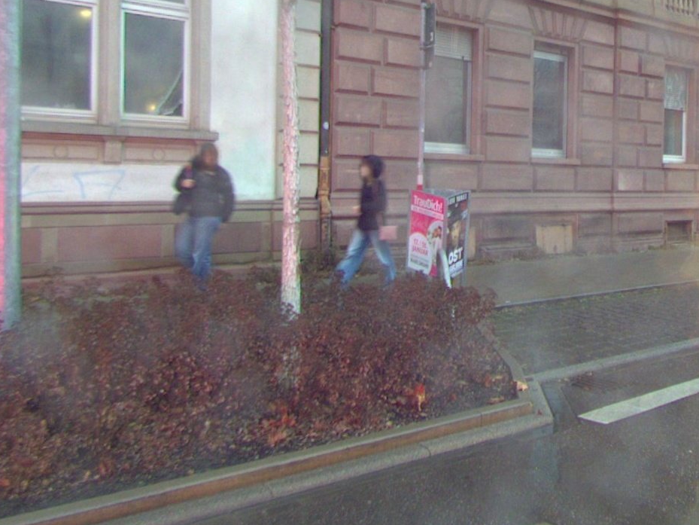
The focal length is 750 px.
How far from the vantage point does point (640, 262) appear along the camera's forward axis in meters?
11.6

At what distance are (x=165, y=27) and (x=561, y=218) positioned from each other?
23.2 feet

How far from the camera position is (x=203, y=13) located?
9.18 meters

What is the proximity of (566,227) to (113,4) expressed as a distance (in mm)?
7857

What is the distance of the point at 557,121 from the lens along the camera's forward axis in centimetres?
1272

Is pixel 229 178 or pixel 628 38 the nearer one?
pixel 229 178

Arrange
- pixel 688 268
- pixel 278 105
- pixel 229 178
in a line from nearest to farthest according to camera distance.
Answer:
pixel 229 178, pixel 278 105, pixel 688 268

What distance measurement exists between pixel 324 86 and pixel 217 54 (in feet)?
4.75

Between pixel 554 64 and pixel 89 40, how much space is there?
7.59 m

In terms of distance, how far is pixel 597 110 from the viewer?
12835 millimetres

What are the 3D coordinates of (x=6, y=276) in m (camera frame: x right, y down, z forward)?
(-3.48, 0.11, 8.40)

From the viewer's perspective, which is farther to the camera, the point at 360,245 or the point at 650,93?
the point at 650,93

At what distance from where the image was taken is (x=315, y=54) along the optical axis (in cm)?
989

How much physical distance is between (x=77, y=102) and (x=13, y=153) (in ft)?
2.95

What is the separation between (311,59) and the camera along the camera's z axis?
32.4 ft

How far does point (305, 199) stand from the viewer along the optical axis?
10039 mm

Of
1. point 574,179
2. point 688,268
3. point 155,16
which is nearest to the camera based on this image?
point 155,16

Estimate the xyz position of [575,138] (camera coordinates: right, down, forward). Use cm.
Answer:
(400, -210, 1271)

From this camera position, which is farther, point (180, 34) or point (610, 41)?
point (610, 41)

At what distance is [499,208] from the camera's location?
11.7 meters

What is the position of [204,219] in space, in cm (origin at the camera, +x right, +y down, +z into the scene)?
(-155, -47, 849)

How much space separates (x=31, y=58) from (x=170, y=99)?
1498 mm

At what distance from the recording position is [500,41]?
11.5 m
